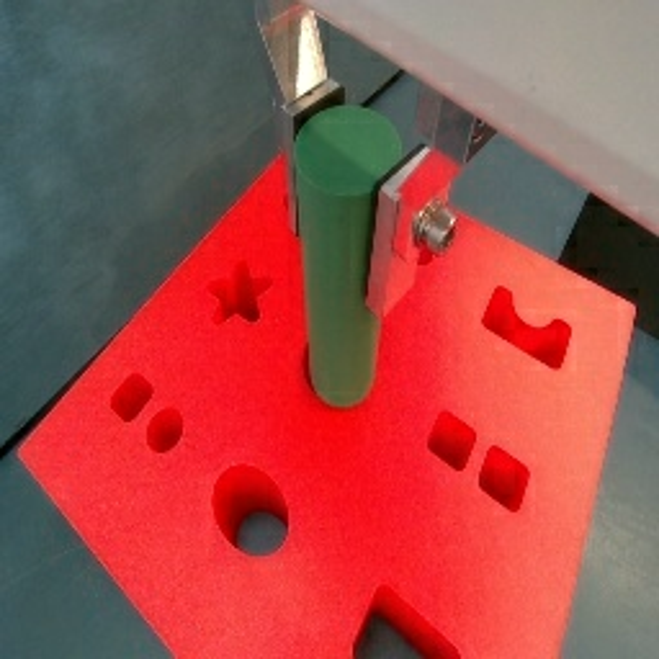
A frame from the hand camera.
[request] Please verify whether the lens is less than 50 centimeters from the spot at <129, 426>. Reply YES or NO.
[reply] YES.
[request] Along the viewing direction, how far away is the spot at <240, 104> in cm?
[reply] 32.2 centimeters.
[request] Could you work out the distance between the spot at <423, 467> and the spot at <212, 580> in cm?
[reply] 9.6 centimeters.
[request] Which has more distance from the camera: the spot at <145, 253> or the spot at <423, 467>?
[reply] The spot at <145, 253>.
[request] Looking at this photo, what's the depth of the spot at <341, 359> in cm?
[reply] 16.3 centimeters.
